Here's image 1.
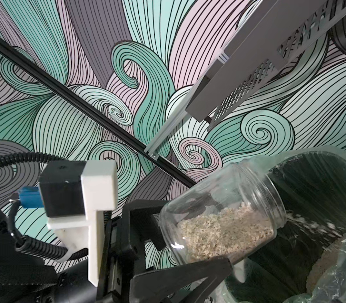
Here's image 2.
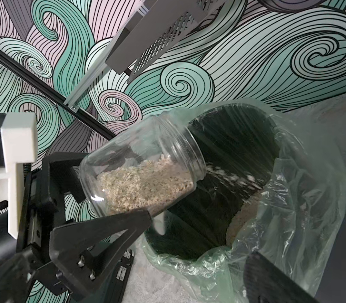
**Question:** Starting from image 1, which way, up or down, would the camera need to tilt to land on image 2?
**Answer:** Down.

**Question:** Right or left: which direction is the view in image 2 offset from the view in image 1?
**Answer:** Right.

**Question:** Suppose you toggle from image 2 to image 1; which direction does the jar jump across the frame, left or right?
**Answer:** Right.

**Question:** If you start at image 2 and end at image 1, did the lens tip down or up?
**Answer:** Up.

